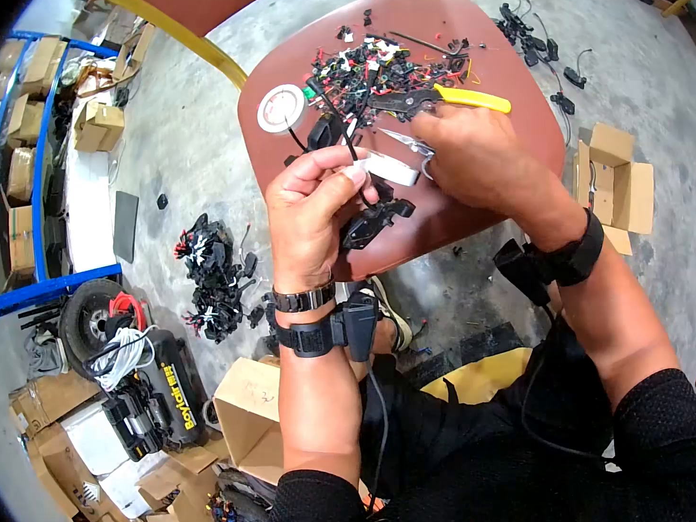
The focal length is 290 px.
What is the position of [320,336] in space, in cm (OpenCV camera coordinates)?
(-2.7, 7.1, 27.2)

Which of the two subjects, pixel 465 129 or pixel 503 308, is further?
pixel 503 308

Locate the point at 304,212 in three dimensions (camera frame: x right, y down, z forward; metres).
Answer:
(-0.034, -0.037, 0.222)

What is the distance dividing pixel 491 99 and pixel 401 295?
23.78 inches

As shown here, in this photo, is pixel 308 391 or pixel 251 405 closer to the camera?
pixel 308 391

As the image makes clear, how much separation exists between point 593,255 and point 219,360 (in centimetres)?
123.2

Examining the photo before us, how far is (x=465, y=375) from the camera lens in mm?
523

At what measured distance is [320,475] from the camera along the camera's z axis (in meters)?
0.249

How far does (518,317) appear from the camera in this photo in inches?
27.70

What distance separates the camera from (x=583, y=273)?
17.5 cm

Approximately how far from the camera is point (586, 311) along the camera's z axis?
0.637ft

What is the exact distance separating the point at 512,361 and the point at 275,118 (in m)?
0.581

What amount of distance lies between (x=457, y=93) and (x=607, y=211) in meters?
0.669

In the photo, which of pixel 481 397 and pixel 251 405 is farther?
pixel 251 405

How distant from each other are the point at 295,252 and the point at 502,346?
57.9cm

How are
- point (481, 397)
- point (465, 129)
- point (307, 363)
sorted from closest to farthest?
1. point (465, 129)
2. point (307, 363)
3. point (481, 397)

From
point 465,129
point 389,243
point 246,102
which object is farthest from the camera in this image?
point 246,102

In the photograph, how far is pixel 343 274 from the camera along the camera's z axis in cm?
36.3

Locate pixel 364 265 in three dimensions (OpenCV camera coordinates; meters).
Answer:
(0.019, 0.006, 0.349)

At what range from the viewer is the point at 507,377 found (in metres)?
0.461

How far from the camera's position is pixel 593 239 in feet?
0.567

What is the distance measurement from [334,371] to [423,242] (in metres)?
0.173

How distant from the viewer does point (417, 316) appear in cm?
79.1
